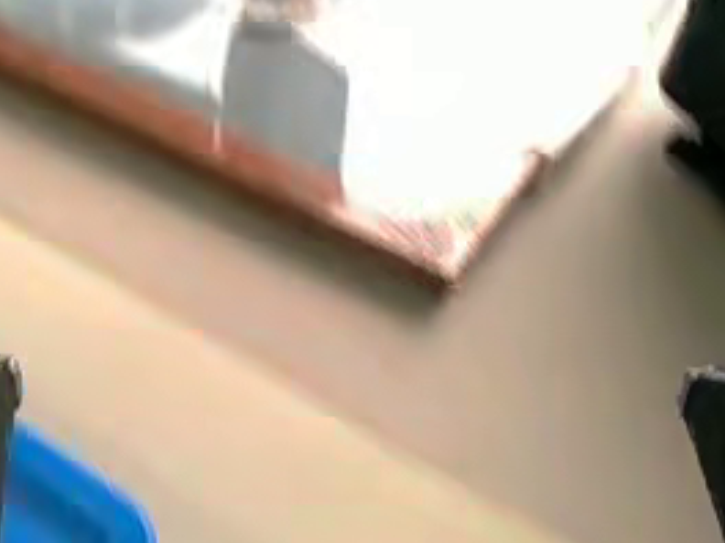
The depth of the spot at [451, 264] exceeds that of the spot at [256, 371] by 50 mm.
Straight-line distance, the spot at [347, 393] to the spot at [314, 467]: 29 mm.
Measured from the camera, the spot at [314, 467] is 280 mm away.
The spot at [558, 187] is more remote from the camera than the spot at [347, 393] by 95 mm.
